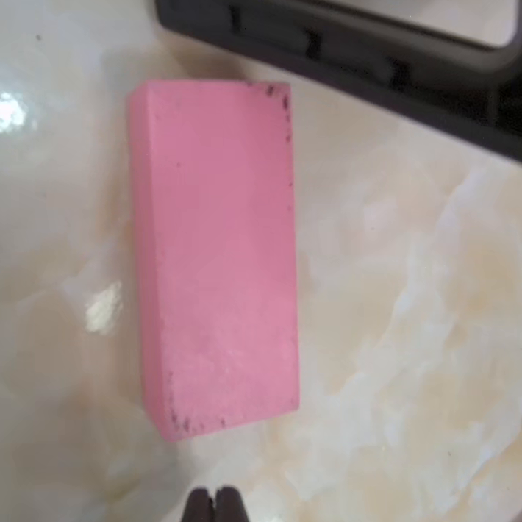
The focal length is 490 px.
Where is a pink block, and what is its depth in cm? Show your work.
Position in the image: (215, 259)
Opposite edges: (209, 80), (220, 430)
Span in the image = √((220 - 209)² + (430 - 80)²) = 350 px
Actual span ≈ 6.0 cm
Distance = focal length × actual span / span in the image = 490 × 6.0 / 350 = 8.4 cm
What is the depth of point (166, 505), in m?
0.105
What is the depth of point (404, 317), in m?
0.127
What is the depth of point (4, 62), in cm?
8.7
